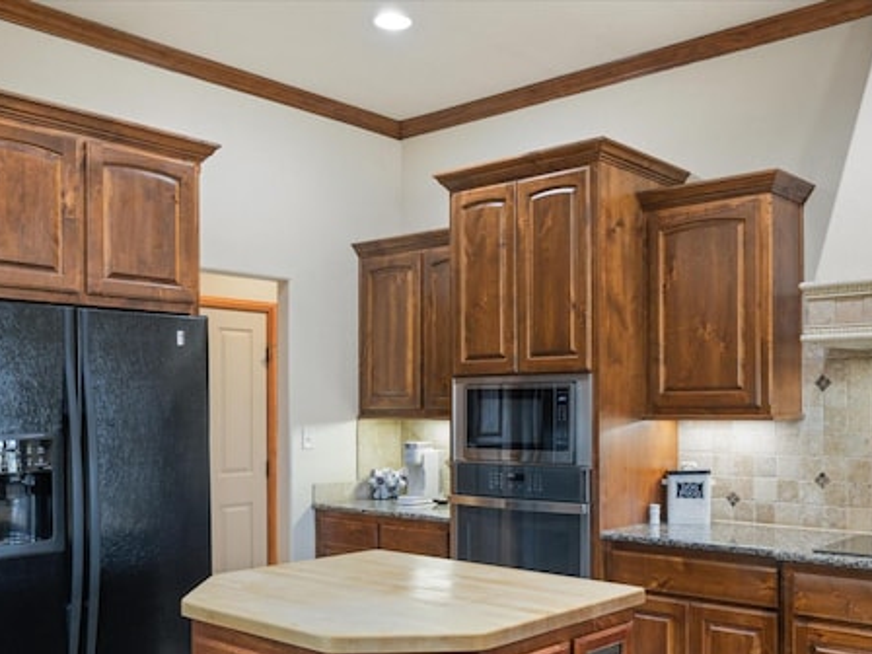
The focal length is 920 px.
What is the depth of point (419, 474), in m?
5.188
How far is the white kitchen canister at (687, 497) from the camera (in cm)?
407.4
